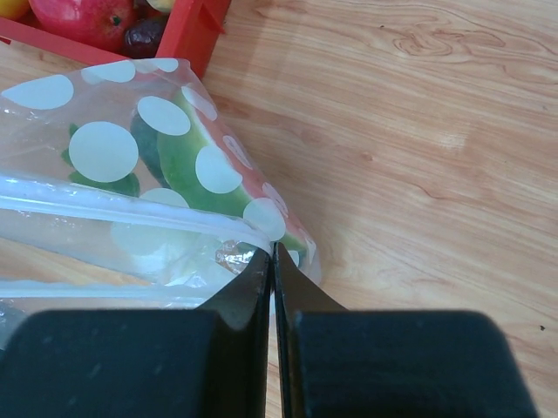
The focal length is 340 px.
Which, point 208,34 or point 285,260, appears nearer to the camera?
point 285,260

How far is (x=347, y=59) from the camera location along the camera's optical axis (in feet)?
0.929

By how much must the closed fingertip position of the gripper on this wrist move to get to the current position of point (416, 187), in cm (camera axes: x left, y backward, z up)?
(-11.4, -12.0, 3.6)

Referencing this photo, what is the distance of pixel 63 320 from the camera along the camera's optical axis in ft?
0.109

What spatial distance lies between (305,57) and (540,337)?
0.286m

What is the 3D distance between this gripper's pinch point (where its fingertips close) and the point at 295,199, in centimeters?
14.4

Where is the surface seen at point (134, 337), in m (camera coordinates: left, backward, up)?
(0.013, -0.032, -0.012)

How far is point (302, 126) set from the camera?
0.951 feet

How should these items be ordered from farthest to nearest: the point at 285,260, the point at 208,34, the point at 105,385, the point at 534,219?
the point at 208,34
the point at 534,219
the point at 285,260
the point at 105,385

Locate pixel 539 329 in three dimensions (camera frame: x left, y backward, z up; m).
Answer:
(-0.196, -0.247, -0.091)

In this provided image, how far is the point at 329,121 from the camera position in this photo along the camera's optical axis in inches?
11.23

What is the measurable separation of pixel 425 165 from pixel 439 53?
9.1 cm

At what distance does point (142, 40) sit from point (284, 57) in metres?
0.118

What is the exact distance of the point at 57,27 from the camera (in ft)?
0.872

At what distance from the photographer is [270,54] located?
0.977 feet

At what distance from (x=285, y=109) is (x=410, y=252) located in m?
0.159

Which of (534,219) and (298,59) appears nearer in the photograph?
(534,219)

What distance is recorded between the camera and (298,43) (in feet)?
0.960

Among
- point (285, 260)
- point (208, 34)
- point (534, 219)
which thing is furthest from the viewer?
point (208, 34)

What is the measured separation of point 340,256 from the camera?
0.919ft

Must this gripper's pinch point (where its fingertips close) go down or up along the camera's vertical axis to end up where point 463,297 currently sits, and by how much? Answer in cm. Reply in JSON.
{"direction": "down", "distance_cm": 4.9}

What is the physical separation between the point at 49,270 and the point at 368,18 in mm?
387

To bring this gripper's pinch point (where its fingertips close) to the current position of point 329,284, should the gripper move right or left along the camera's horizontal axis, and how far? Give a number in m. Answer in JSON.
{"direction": "right", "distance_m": 0.046}

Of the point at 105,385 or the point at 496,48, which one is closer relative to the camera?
the point at 105,385

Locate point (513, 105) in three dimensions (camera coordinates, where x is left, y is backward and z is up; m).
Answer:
(-0.183, -0.255, 0.078)

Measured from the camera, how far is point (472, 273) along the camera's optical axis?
0.847 ft

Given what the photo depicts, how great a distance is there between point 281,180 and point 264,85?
86 mm
